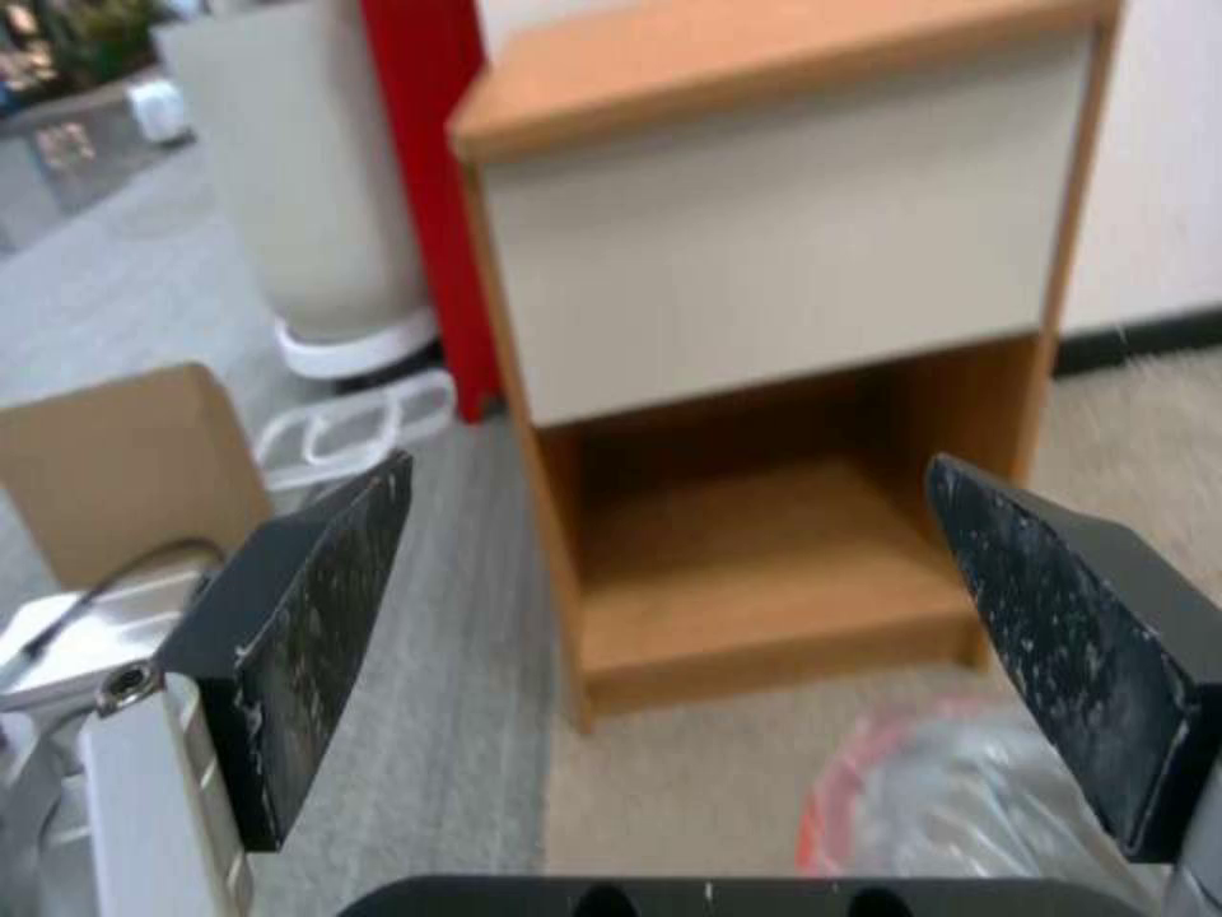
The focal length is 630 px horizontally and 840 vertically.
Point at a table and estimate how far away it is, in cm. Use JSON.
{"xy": [788, 254], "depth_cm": 40.3}
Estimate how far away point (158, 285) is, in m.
1.804
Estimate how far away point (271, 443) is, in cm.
105.9
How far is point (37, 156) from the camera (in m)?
3.731
